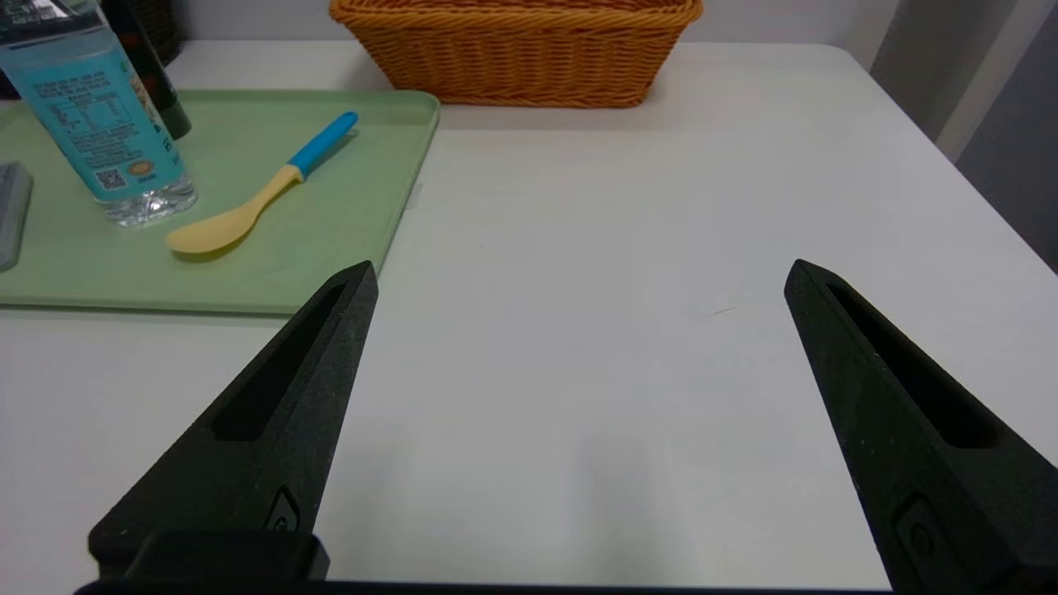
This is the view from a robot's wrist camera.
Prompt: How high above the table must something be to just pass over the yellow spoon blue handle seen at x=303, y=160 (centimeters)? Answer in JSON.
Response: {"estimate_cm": 2.2}

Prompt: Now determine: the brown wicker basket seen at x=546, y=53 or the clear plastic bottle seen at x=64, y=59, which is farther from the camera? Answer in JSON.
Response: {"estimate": "brown wicker basket"}

